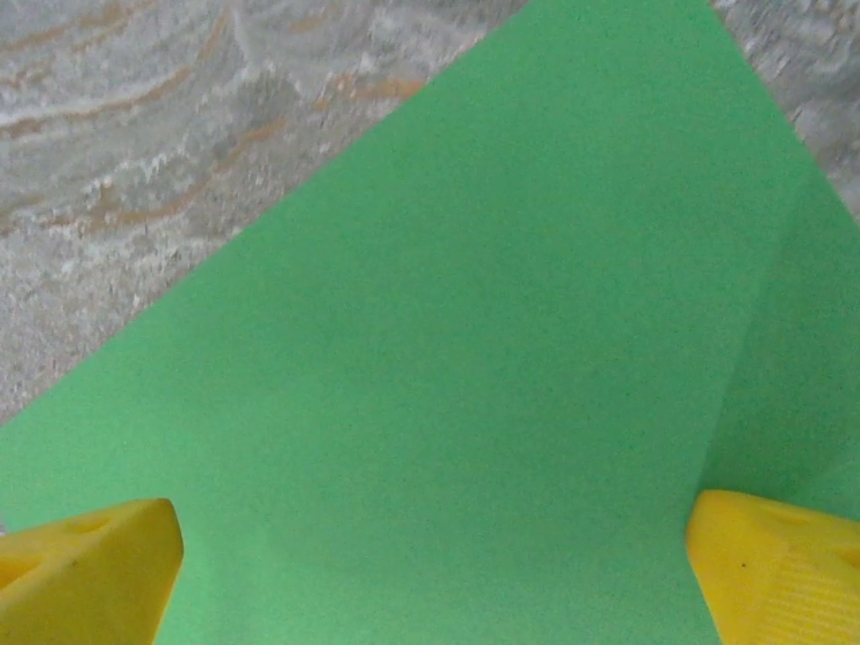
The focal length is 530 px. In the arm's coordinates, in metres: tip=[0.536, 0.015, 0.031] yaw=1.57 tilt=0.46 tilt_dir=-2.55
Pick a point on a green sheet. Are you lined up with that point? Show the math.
Green sheet: at (434, 413)
Going straight down, the gripper lands at: (453, 496)
Gap right in the picture: about -0.004 m
Gap up in the picture: about 0.017 m
Picture right, in the arm's axes = (cos(yaw), sin(yaw)) = (cos(1.57), sin(1.57)) = (0.001, 1.000)
Picture up, in the arm's axes = (-sin(yaw), cos(yaw)) = (-1.000, 0.001)
Move = gap right * picture right + gap up * picture up = -0.004 * (0.001, 1.000) + 0.017 * (-1.000, 0.001) = (-0.017, -0.004) m
Goal = tip + move = (0.536, 0.015) + (-0.017, -0.004) = (0.519, 0.011) m
Length of the move = sqrt((-0.017)^2 + (-0.004)^2) = 0.017 m
Lined up (within 0.02 m)? 0.017 < 0.02, so yes
